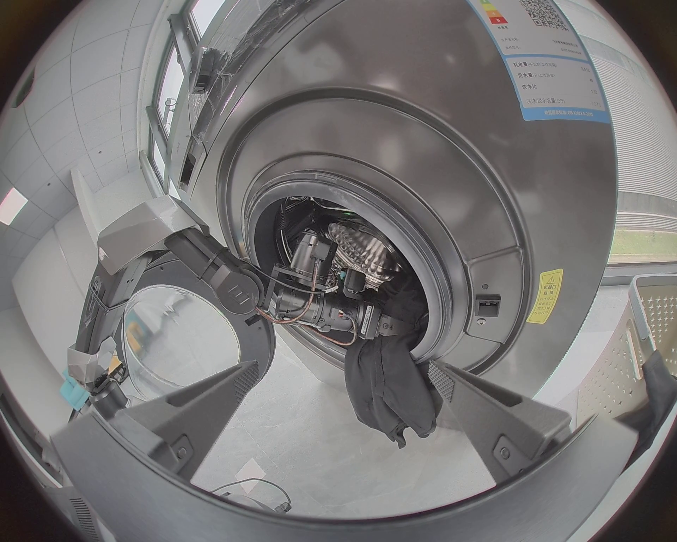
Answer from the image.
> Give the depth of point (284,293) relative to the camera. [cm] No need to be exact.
22 cm
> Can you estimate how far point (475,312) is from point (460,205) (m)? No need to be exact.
0.10 m
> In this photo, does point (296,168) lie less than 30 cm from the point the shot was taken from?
Yes
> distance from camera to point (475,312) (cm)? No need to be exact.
14 cm
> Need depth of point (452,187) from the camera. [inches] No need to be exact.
4 in
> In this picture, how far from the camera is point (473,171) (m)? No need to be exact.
0.08 m
